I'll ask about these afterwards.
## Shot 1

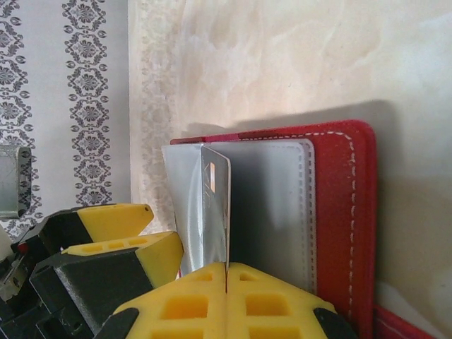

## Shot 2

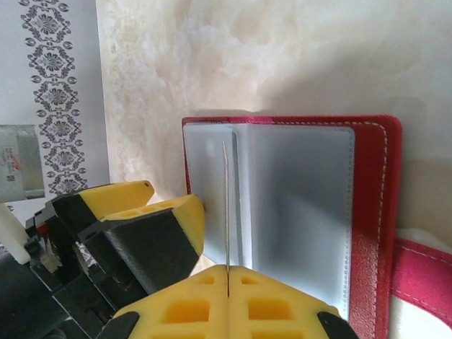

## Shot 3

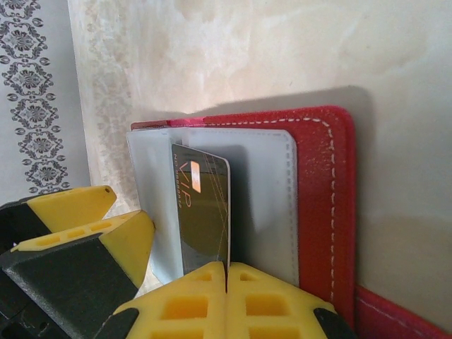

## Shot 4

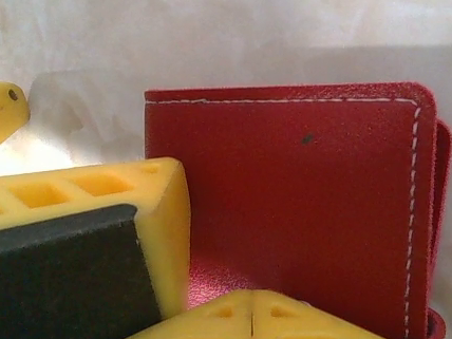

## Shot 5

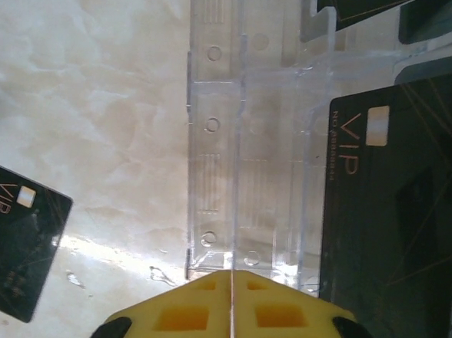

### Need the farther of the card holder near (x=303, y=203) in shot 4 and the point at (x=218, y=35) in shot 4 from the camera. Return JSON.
{"estimate": "point at (x=218, y=35) in shot 4"}

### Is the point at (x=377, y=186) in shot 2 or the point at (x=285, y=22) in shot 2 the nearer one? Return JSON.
{"estimate": "point at (x=377, y=186) in shot 2"}

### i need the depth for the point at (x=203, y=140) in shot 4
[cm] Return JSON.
{"estimate_cm": 10.0}

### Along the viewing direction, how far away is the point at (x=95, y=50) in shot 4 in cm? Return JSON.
{"estimate_cm": 13.9}

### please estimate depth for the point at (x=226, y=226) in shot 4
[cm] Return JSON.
{"estimate_cm": 9.9}

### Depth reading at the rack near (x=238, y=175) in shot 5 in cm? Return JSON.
{"estimate_cm": 16.2}

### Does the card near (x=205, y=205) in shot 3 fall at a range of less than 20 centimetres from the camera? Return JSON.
{"estimate": true}

